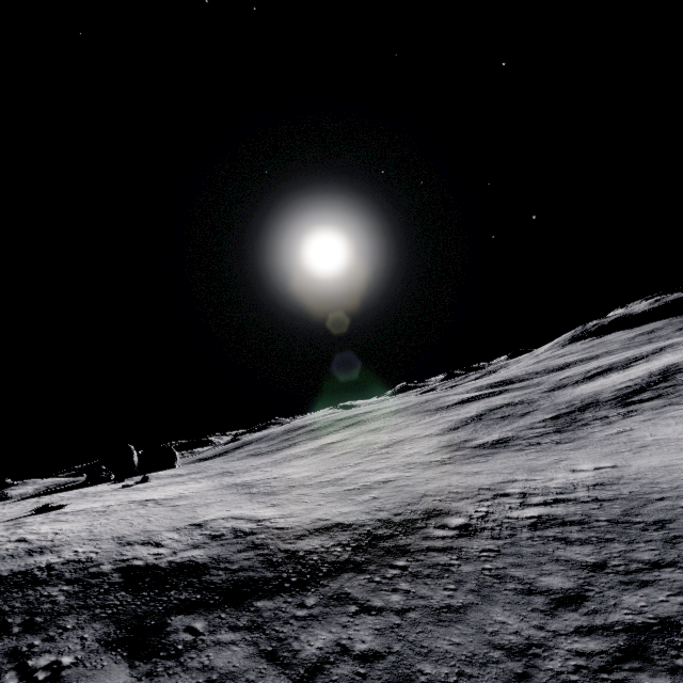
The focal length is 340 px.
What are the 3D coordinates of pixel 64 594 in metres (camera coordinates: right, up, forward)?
(-13.56, -12.41, 16.72)

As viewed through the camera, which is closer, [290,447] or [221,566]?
[221,566]

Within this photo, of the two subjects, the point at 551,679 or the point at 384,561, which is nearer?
the point at 551,679

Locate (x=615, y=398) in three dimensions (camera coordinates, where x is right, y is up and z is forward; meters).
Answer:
(27.63, -5.76, 34.47)

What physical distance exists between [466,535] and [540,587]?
184 inches

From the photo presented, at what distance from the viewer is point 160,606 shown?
15141 millimetres

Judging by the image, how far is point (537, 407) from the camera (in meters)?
42.2

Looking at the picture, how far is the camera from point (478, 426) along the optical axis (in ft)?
134

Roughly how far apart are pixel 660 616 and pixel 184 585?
60.4ft

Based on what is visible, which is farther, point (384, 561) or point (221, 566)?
point (221, 566)

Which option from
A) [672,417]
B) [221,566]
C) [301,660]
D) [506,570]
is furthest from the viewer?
[672,417]

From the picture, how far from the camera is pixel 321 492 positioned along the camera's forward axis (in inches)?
1125

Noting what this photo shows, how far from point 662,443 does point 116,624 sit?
98.0 feet

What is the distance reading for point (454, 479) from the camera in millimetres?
23984

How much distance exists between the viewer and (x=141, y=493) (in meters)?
43.9

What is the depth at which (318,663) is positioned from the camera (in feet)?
34.9

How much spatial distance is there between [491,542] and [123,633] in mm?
15613

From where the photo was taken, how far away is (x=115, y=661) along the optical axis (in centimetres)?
1228

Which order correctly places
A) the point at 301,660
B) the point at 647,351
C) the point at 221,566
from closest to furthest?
the point at 301,660
the point at 221,566
the point at 647,351

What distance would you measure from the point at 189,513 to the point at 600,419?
117 feet

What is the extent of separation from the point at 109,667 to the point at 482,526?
15.8 m

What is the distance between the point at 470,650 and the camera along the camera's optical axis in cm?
976

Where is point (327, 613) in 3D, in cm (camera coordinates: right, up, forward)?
(-54, -1025, 1289)
